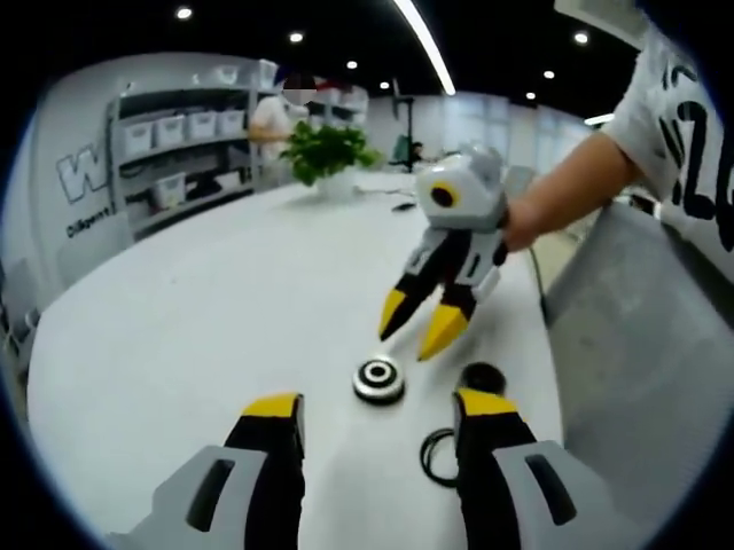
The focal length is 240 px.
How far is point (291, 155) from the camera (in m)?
0.706
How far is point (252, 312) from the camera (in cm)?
27.9
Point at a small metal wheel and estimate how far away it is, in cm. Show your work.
Location: (379, 383)
Opposite edges: (352, 380), (404, 380)
Apparent size = 404 - 352 = 52 px
Real size ≈ 4.0 cm
Distance from the camera = focal length · real size / apparent size = 240 · 4.0 / 52 = 18.5 cm
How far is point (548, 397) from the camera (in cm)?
16.5
